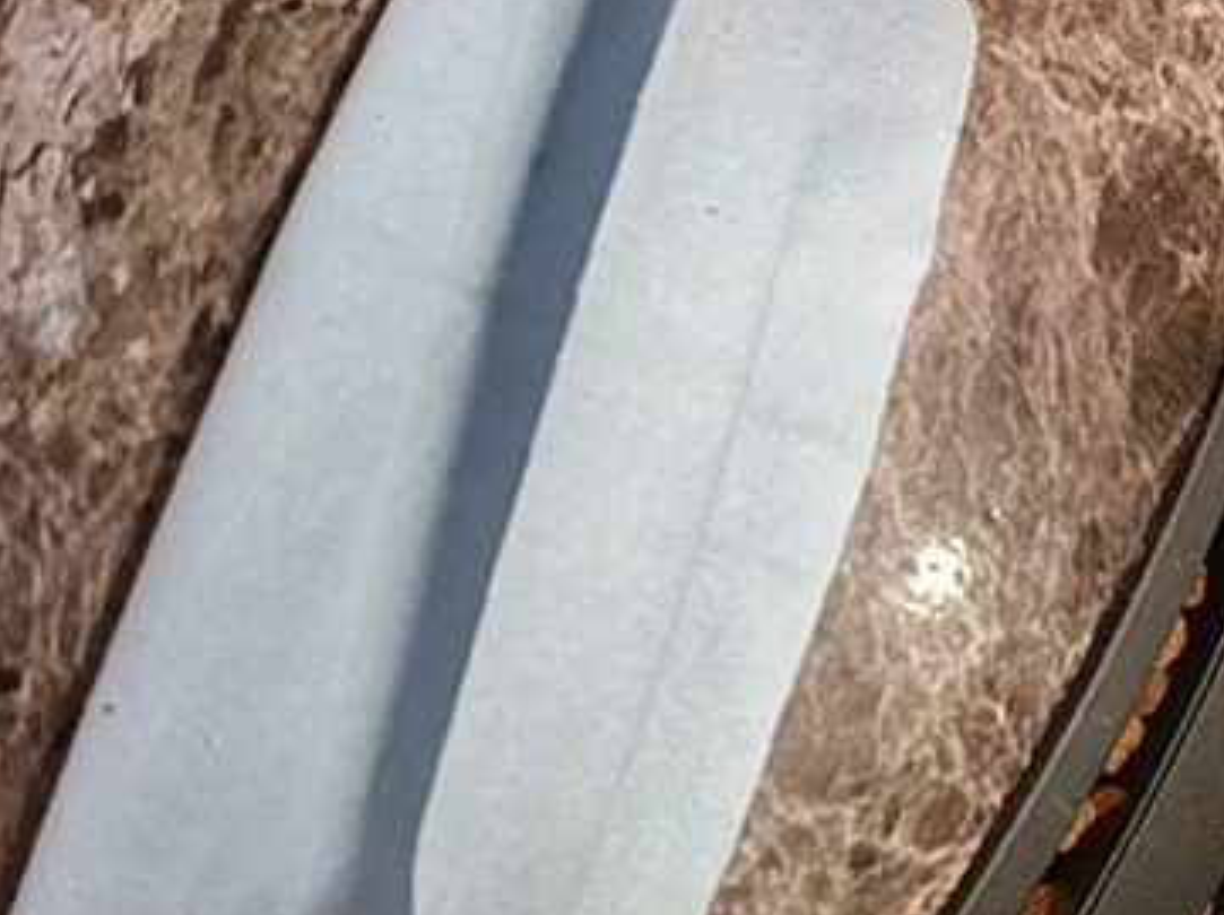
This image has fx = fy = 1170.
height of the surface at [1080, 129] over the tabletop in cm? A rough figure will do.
0
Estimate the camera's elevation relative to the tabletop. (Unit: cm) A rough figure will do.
11
